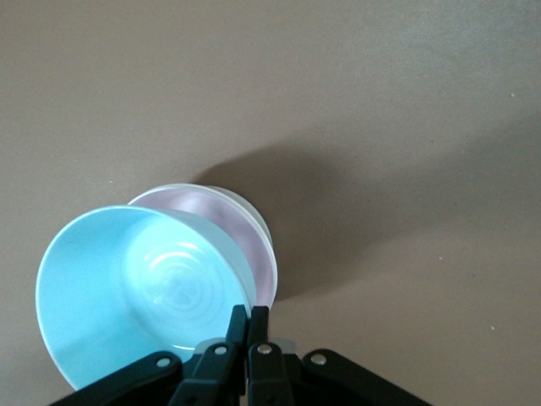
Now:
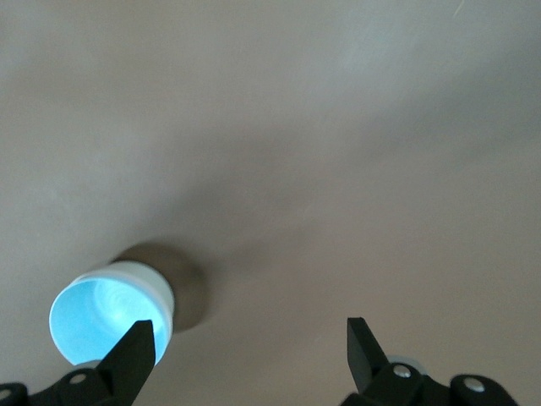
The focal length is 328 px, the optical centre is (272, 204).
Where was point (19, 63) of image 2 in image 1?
out of view
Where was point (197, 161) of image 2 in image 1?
[328, 27]
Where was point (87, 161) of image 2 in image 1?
[160, 35]
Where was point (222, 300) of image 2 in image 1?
[342, 265]
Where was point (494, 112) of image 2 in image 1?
out of view
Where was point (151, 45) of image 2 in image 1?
out of view
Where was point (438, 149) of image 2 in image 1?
out of view
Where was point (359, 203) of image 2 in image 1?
out of view
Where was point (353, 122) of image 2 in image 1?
out of view
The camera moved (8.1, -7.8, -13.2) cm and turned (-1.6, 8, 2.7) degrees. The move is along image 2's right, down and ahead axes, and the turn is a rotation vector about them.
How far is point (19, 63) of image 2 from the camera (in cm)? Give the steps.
In image 1: out of view, so can't triangulate
Depth by eye ≈ 32.4 cm
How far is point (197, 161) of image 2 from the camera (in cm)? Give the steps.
In image 1: (328, 27)
Lens distortion: small
With the camera's turn undone = (328, 27) rotated by (1.6, -8, -2.7) degrees = (274, 16)
Parallax in y = 16 - 161 = -145 px
Pixels from centre = 16 - 204 = -188 px
Depth = (focal length * move down - pixels from centre * move ahead) / parallax = (328 * (-7.8) - (-188) * (-13.2)) / (-145) = (-2558.4 - 2481.6) / (-145) = -5040 / (-145) = 34.8 cm
